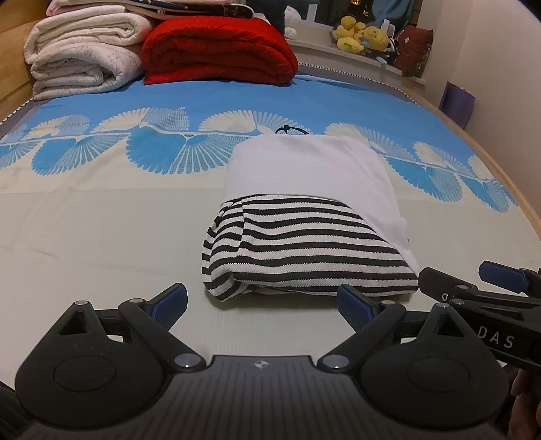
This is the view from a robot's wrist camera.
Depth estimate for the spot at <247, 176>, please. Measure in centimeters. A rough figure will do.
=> 33 cm, roughly.
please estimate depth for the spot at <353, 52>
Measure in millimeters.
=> Estimated at 1133 mm.
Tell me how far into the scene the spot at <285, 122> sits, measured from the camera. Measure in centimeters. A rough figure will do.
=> The depth is 61 cm.
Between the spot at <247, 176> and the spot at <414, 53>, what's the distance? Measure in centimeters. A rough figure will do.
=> Straight line: 153 cm.
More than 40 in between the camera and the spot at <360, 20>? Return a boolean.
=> true
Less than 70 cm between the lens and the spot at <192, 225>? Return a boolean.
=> true
